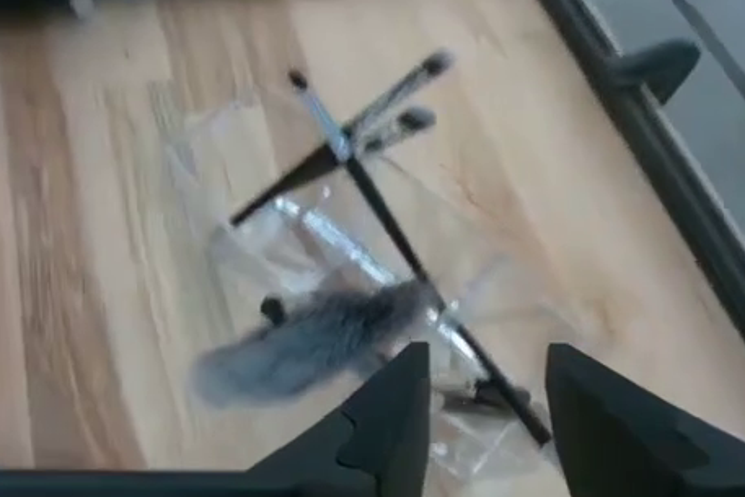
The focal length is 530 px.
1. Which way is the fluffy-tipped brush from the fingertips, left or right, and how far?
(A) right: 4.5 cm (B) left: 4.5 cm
B
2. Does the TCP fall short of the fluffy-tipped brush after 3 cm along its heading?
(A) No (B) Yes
A
